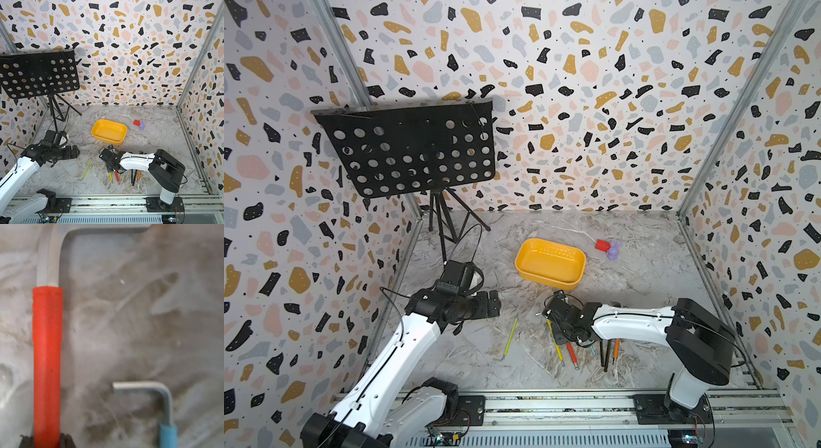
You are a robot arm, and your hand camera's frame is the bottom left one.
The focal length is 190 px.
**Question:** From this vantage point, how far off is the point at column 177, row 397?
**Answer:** about 4.4in

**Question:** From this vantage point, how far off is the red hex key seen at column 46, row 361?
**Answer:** about 3.0in

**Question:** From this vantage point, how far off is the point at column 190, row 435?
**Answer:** about 4.5in

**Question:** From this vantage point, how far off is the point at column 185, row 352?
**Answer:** about 4.4in

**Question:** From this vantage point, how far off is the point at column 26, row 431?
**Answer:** about 3.5in

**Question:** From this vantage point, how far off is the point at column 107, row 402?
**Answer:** about 4.0in

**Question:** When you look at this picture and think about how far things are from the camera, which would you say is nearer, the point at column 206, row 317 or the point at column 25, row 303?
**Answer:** the point at column 25, row 303

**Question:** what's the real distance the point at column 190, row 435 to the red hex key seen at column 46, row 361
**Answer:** about 3.4in

